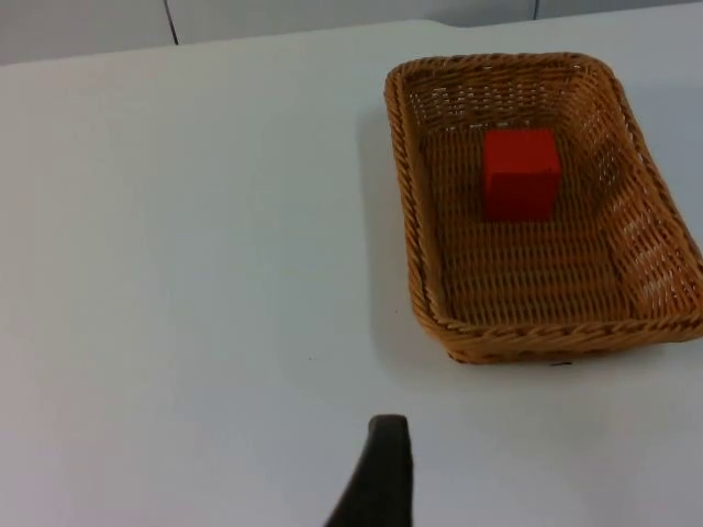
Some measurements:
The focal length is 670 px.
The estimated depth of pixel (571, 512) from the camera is 39.4 cm.
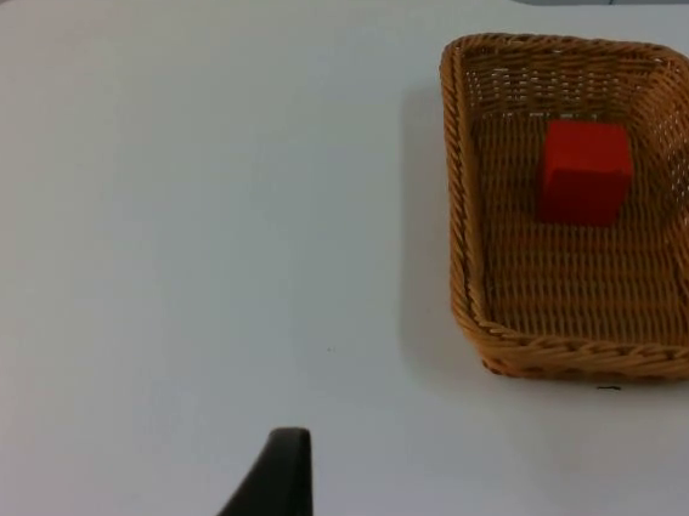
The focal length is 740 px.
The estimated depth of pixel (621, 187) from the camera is 48.9 cm.
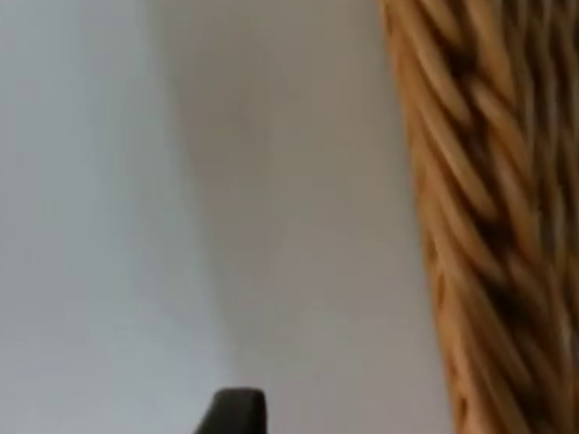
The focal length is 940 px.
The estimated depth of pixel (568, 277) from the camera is 19.3 cm.
